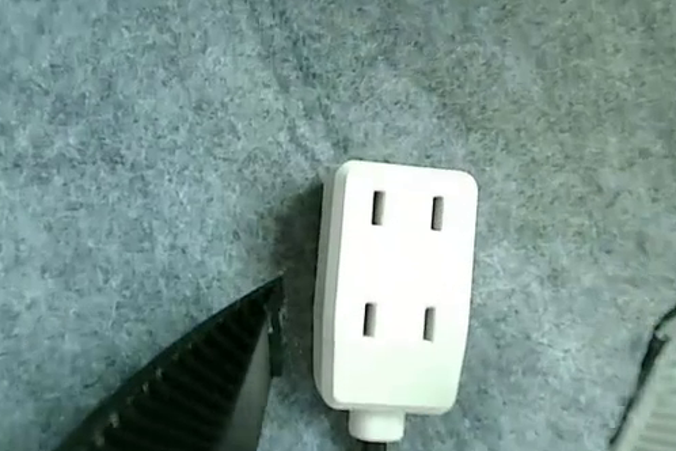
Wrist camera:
<question>Can you estimate how wide the white plug at (x=398, y=223) actually is in cm?</question>
<answer>3 centimeters</answer>
<question>Figure out the length of the white plug at (x=398, y=223). Give it in cm.</question>
<answer>6 centimeters</answer>
